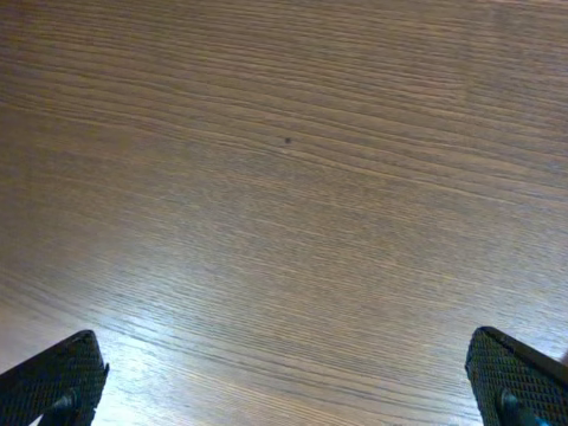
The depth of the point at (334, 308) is 10 in.
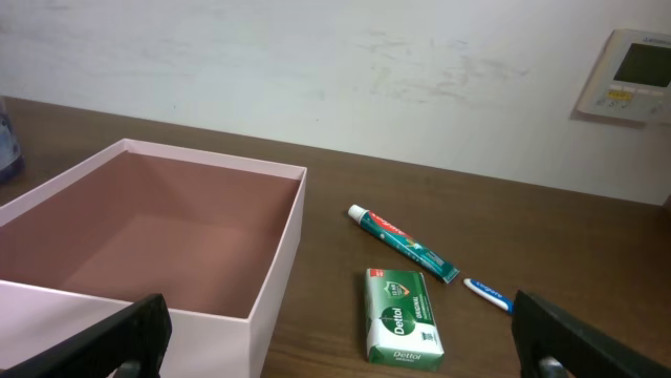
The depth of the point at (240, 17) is 21 in.
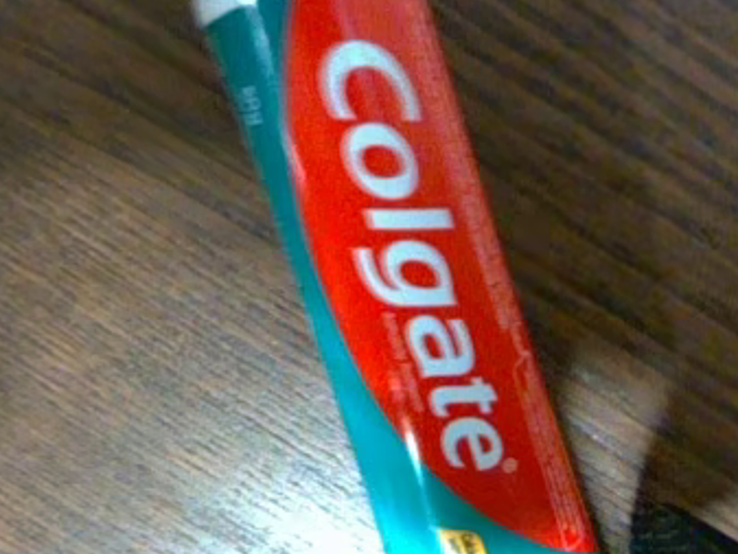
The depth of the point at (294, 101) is 3 in.
